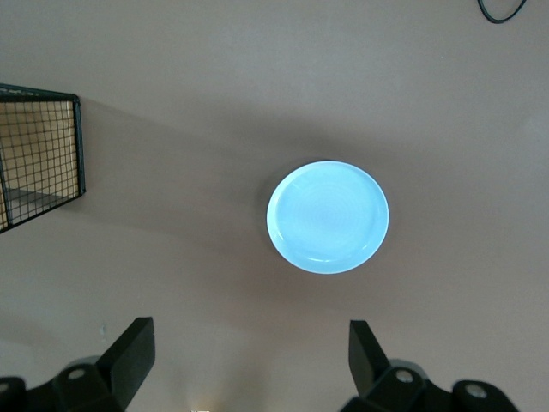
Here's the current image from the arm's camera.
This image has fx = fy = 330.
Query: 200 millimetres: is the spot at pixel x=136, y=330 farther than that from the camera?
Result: no
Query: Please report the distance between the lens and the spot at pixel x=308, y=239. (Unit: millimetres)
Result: About 538 millimetres.
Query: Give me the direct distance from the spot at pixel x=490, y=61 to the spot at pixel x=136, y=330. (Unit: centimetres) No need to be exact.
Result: Best guess: 51 centimetres.
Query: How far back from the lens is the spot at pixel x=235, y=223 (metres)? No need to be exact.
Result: I'd estimate 0.54 metres.
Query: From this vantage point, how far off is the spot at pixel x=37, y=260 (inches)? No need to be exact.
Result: About 23 inches from the camera.
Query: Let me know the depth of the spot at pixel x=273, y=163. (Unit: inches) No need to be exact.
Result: It's roughly 20 inches from the lens.
